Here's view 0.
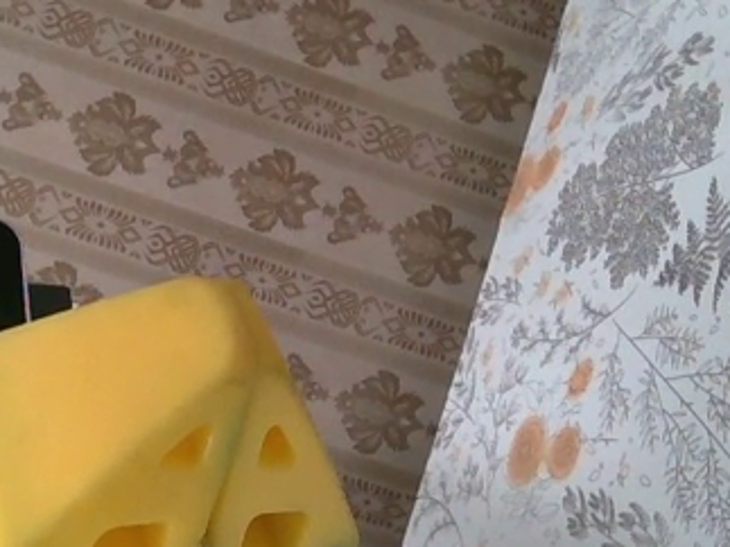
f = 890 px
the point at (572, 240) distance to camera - 533 millimeters.
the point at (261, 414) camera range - 97 millimeters.
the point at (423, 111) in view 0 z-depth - 742 millimeters.
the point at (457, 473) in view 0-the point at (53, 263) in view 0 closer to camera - The point at (457, 473) in view 0.
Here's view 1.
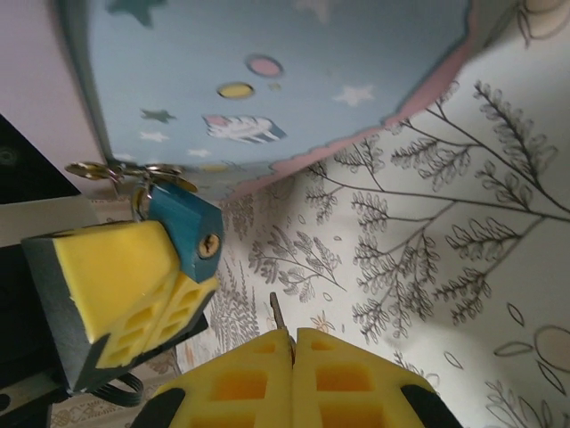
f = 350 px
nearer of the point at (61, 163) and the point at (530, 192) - The point at (530, 192).
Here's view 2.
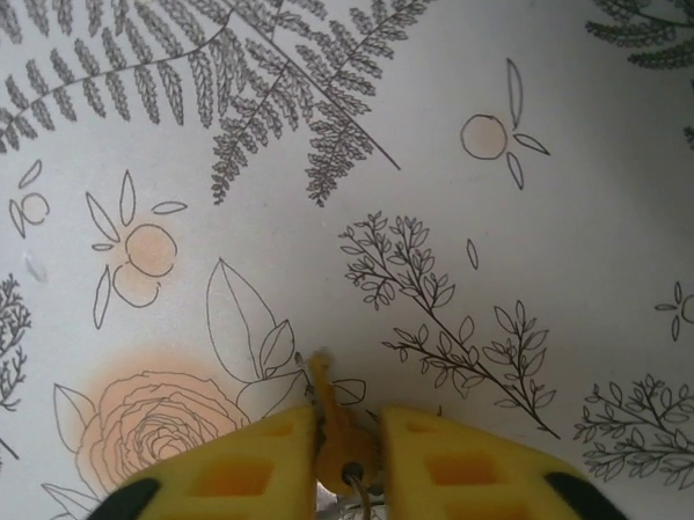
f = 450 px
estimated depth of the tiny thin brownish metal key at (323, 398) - 92 millimeters.
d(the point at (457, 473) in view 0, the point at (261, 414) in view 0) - 495 millimeters.
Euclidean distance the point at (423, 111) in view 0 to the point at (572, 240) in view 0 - 249 millimeters.
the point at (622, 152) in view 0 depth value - 510 millimeters.
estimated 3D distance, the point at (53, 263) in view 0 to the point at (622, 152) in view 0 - 415 millimeters.
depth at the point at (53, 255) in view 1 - 108 millimeters.
